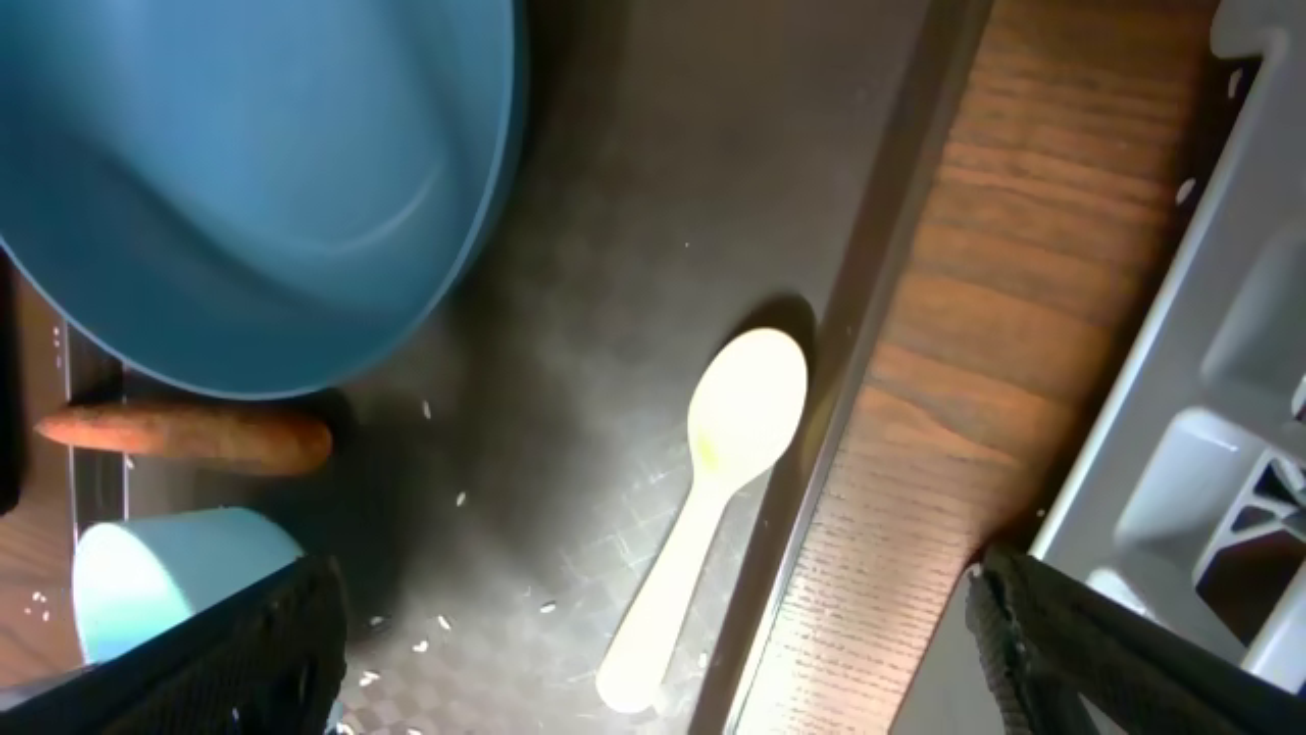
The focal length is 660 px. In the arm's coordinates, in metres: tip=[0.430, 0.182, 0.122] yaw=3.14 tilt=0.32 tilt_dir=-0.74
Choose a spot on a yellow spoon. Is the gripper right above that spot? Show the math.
Yellow spoon: at (749, 395)
Spot straight below the gripper: (737, 398)
Error right in the image ≈ 0.004 m
Error up in the image ≈ 0.002 m
Image right, in the arm's axes = (cos(yaw), sin(yaw)) = (cos(3.14), sin(3.14)) = (-1.000, 0.002)
Image up, in the arm's axes = (-sin(yaw), cos(yaw)) = (-0.002, -1.000)
Move = error right × image right + error up × image up = 0.004 × (-1.000, 0.002) + 0.002 × (-0.002, -1.000) = (-0.004, -0.002) m
New position = tip + move = (0.430, 0.182) + (-0.004, -0.002) = (0.426, 0.180) m
Length of the move = √((-0.004)² + (-0.002)²) = 0.004 m
Lined up (within 0.02 m)? 0.004 < 0.02, so yes
